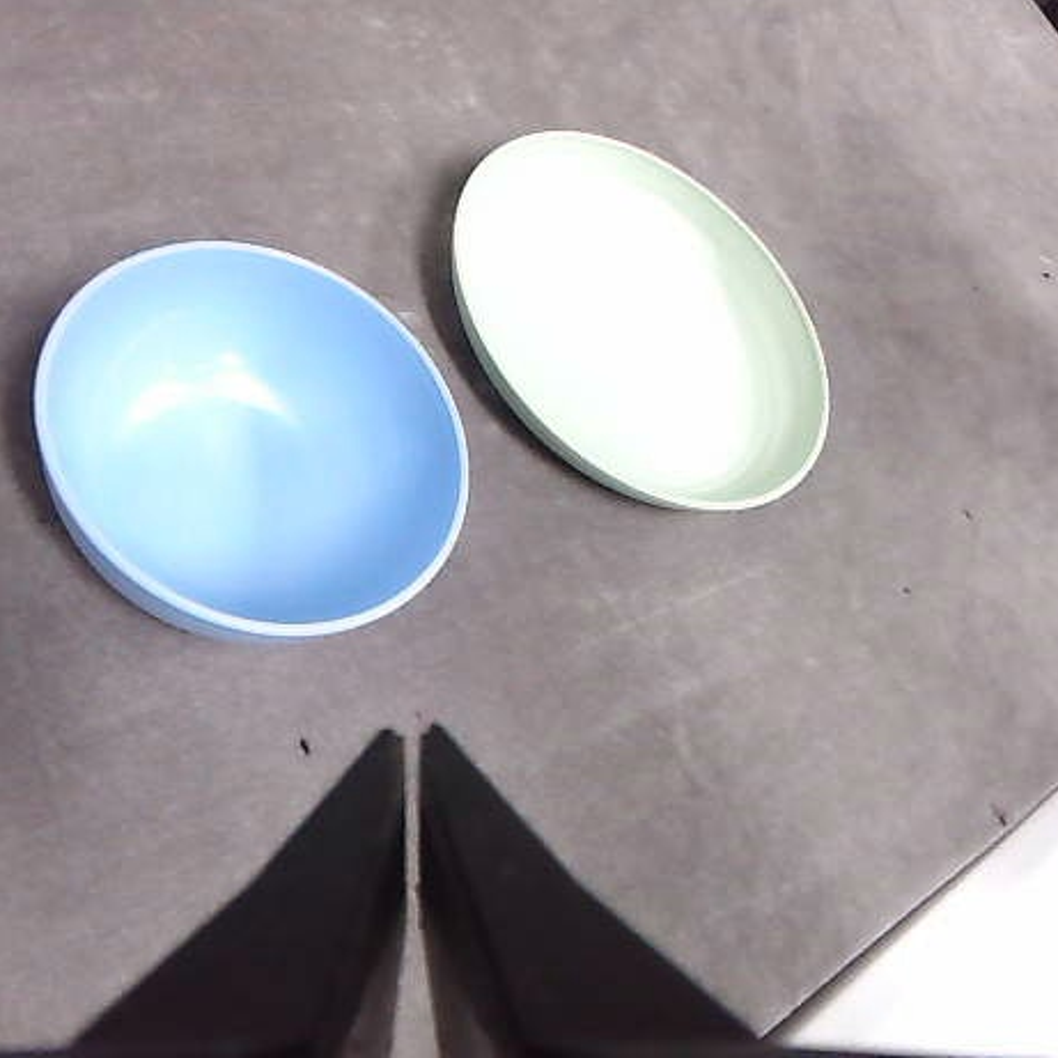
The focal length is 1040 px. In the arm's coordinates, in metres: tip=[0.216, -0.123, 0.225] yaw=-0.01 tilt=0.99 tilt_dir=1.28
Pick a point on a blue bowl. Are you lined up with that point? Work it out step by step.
Blue bowl: at (253, 439)
Spot straight below the gripper: (132, 1003)
Offset right in the picture ≈ 0.013 m
Offset up in the picture ≈ 0.178 m
Picture right, in the arm's axes = (cos(yaw), sin(yaw)) = (cos(-0.01), sin(-0.01)) = (1.000, -0.010)
Picture up, in the arm's axes = (-sin(yaw), cos(yaw)) = (0.010, 1.000)
Move = offset right * picture right + offset up * picture up = 0.013 * (1.000, -0.010) + 0.178 * (0.010, 1.000) = (0.015, 0.178) m
Goal = tip + move = (0.216, -0.123) + (0.015, 0.178) = (0.231, 0.055) m
Length of the move = sqrt(0.015^2 + 0.178^2) = 0.179 m
Lined up (within 0.02 m)? 0.179 >= 0.02, so no
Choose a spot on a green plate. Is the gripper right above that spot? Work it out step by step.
Green plate: at (641, 317)
Spot straight below the gripper: (132, 1003)
Offset right in the picture ≈ 0.196 m
Offset up in the picture ≈ 0.306 m
Picture right, in the arm's axes = (cos(yaw), sin(yaw)) = (cos(-0.01), sin(-0.01)) = (1.000, -0.010)
Picture up, in the arm's axes = (-sin(yaw), cos(yaw)) = (0.010, 1.000)
Move = offset right * picture right + offset up * picture up = 0.196 * (1.000, -0.010) + 0.306 * (0.010, 1.000) = (0.199, 0.304) m
Goal = tip + move = (0.216, -0.123) + (0.199, 0.304) = (0.415, 0.181) m
Length of the move = sqrt(0.199^2 + 0.304^2) = 0.363 m
Lined up (within 0.02 m)? 0.363 >= 0.02, so no
